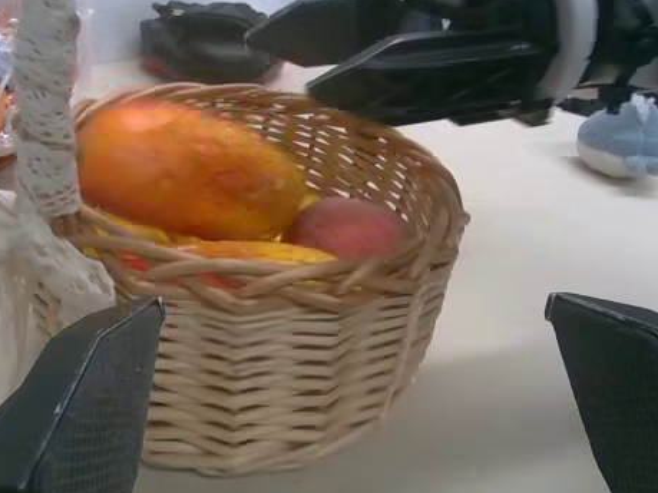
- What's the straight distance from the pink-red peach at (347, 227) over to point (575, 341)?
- About 17.2 centimetres
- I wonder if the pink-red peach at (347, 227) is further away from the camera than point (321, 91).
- Yes
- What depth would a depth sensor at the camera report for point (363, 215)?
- About 26.8 centimetres
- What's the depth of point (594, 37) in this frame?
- About 21.7 centimetres
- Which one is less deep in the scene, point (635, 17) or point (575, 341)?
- Point (575, 341)
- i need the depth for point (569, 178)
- About 60.0 centimetres
